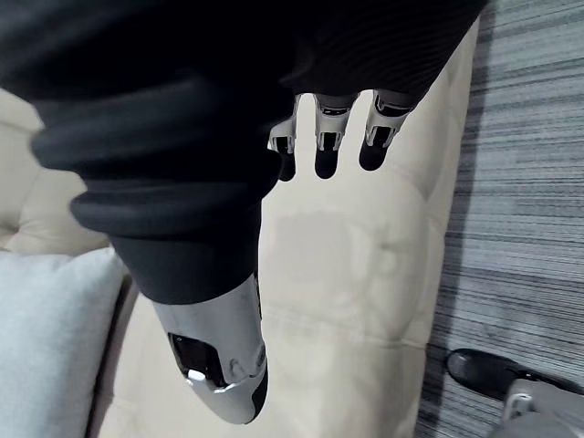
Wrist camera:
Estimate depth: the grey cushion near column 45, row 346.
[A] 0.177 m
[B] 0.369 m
B
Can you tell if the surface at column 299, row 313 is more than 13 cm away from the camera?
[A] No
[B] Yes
B
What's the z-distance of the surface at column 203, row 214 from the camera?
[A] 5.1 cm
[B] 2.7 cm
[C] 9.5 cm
A
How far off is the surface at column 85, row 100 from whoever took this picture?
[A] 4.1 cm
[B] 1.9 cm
A
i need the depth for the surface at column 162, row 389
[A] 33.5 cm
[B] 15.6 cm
A
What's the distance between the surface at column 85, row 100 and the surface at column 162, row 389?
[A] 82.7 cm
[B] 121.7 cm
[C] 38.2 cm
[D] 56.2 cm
C
